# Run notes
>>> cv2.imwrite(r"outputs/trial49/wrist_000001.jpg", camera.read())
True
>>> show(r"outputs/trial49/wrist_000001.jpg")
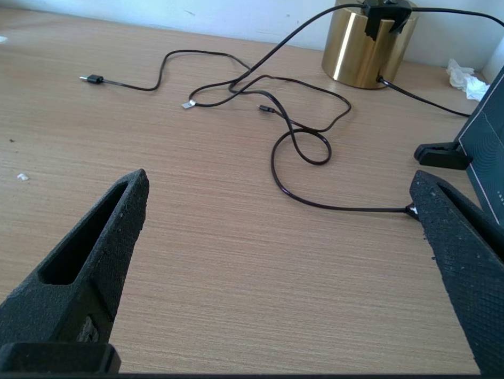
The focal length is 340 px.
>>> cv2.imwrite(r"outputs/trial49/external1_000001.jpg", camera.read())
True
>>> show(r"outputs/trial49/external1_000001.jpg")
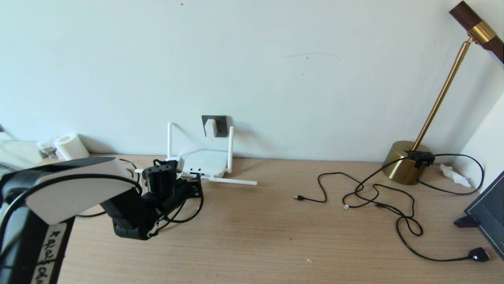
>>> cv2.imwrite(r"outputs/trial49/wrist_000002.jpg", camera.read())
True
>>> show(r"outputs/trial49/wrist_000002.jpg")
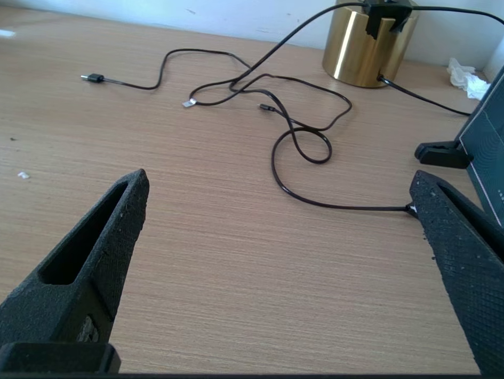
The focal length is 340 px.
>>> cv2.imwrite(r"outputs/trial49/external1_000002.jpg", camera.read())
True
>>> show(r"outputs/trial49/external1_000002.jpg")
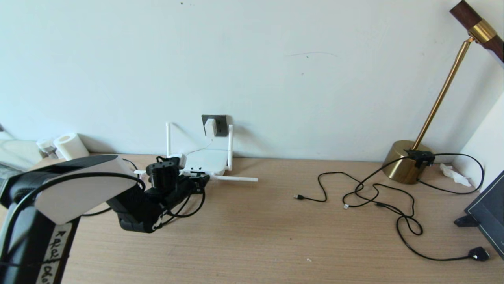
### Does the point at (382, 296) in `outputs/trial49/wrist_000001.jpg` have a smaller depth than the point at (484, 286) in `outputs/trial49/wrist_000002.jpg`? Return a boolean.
False

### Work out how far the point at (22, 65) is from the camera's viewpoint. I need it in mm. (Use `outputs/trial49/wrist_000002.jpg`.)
About 483 millimetres

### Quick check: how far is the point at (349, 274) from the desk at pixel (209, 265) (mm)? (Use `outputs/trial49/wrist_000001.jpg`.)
About 125 millimetres

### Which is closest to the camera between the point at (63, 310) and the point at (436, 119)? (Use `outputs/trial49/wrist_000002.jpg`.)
The point at (63, 310)

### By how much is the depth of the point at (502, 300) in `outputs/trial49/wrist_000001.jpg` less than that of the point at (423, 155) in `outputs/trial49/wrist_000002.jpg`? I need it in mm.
335 millimetres

